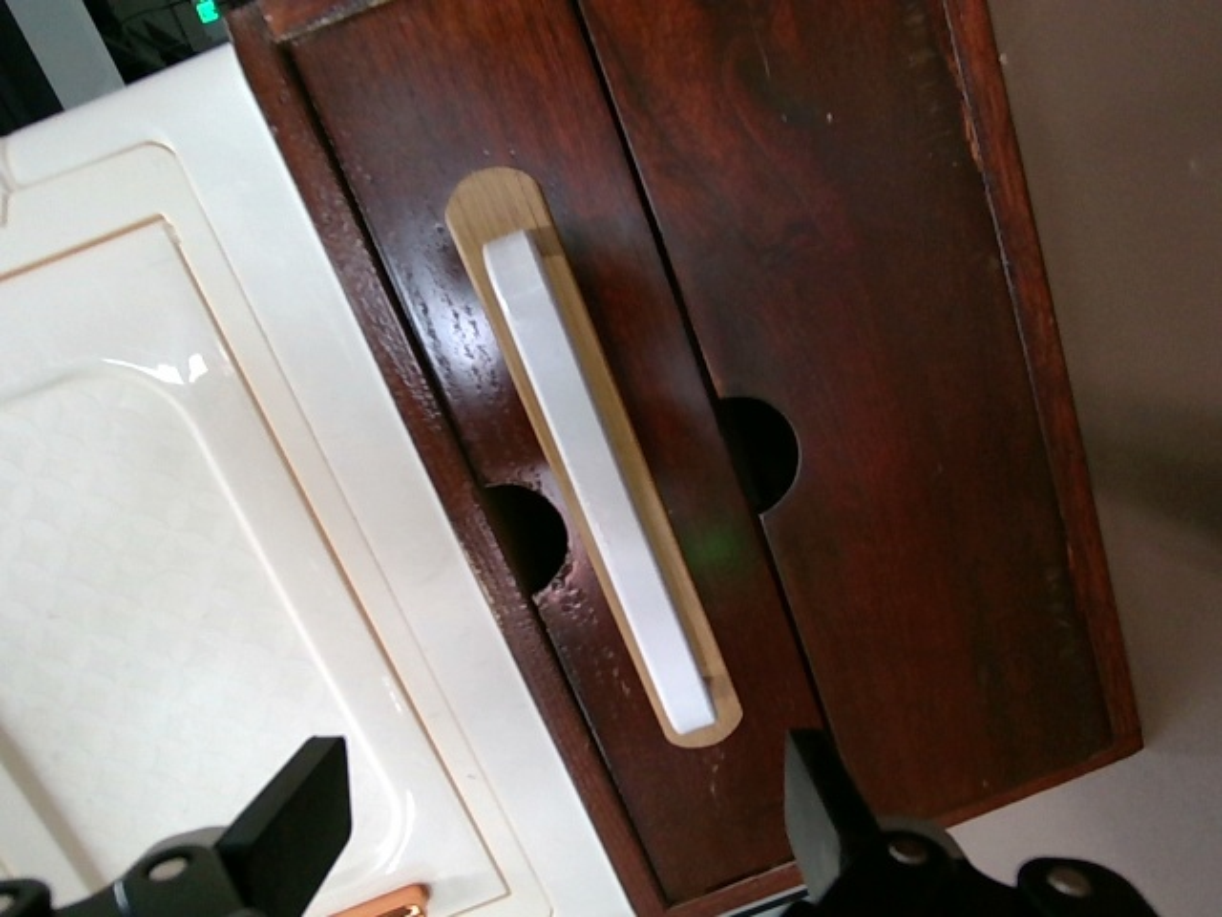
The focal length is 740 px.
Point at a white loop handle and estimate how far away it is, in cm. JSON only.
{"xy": [592, 497], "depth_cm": 21.2}
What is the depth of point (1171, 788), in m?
0.28
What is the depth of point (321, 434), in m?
0.24
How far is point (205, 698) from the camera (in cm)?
25.8
